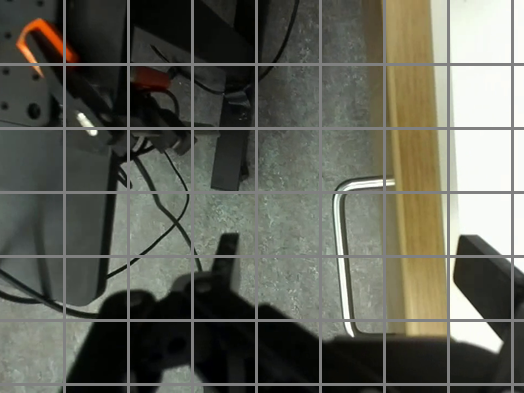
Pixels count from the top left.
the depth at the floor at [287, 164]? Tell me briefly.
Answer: Close to 1.084 m.
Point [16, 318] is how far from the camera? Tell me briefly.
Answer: The camera is 1.386 m from point [16, 318].
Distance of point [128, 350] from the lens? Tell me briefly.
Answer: Depth: 0.090 m.
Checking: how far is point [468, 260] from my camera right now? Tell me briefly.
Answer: Maybe 0.146 m.
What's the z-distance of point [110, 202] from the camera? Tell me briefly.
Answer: Depth: 0.324 m.
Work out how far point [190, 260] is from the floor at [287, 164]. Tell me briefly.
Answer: The distance is about 0.407 m.
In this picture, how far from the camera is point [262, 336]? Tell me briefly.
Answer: It's 0.088 m away.
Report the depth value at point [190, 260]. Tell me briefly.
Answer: Roughly 1.191 m.
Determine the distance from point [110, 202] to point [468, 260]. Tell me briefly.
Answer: About 0.267 m apart.
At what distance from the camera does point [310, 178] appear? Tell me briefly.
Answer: Roughly 1.079 m from the viewpoint.
